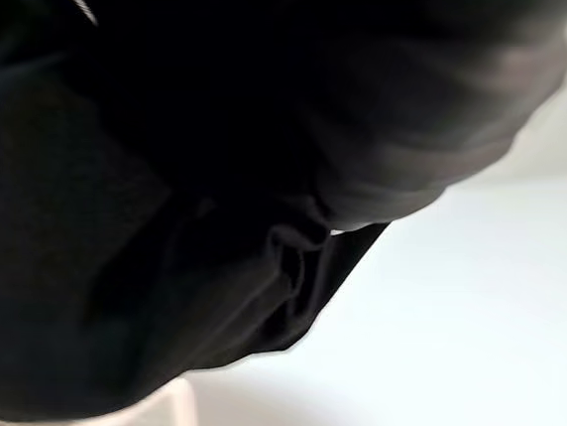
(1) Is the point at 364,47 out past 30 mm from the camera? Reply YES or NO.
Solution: YES
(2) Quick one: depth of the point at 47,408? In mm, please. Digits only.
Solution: 79
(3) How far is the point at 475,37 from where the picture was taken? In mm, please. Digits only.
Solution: 63
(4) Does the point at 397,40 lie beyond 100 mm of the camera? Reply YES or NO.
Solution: NO
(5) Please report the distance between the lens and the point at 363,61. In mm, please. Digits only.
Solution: 70
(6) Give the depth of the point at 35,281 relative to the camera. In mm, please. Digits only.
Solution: 78
